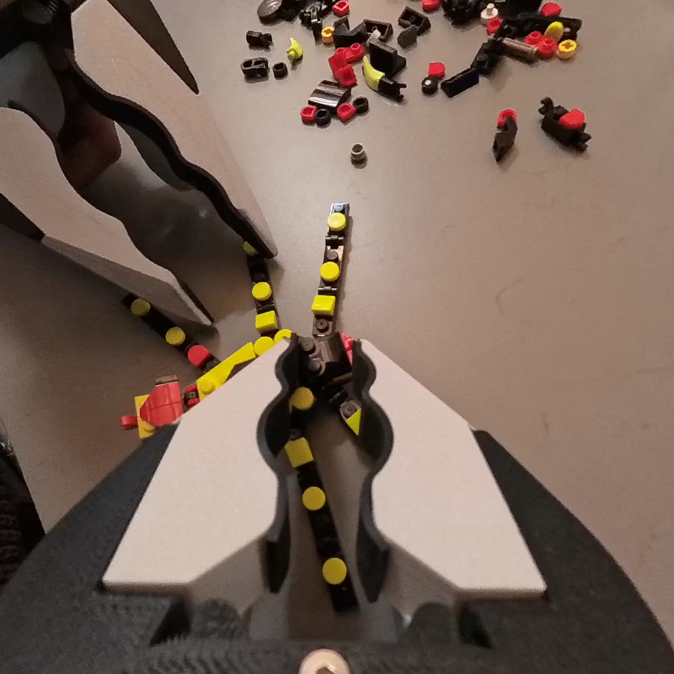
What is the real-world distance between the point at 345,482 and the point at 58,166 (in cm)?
14.7

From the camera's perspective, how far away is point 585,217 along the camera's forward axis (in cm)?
18.4

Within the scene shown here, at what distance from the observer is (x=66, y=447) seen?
17.5cm

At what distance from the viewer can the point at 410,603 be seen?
0.221 feet

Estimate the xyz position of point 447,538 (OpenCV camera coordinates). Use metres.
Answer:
(0.018, 0.033, 0.067)

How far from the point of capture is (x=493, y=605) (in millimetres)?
58

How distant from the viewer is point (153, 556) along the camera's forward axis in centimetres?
6.3

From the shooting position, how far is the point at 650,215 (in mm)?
180

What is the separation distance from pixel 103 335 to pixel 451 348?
155 millimetres

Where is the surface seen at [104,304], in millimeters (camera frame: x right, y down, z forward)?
(-110, -13, 203)

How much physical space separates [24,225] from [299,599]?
0.510ft

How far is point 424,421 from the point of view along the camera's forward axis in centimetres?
9.5

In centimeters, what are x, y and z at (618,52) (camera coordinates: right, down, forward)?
(13.0, -12.9, 21.8)

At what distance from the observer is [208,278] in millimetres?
200

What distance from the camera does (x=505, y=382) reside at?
0.160 meters
